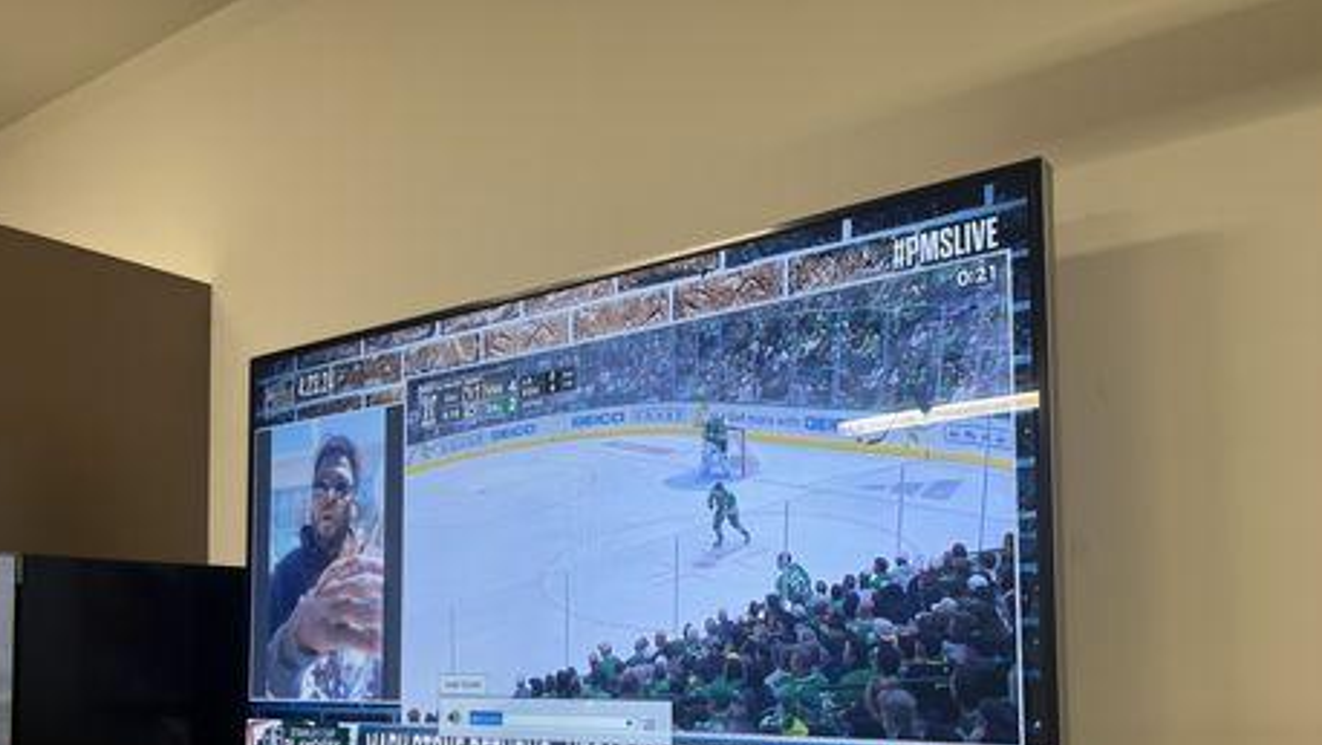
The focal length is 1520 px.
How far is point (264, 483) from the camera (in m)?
2.619
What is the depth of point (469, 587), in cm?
232.9
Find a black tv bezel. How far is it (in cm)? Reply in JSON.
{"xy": [1046, 550], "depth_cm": 181.0}
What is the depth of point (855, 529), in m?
1.959
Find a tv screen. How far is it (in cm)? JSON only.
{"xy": [682, 561], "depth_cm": 210.5}
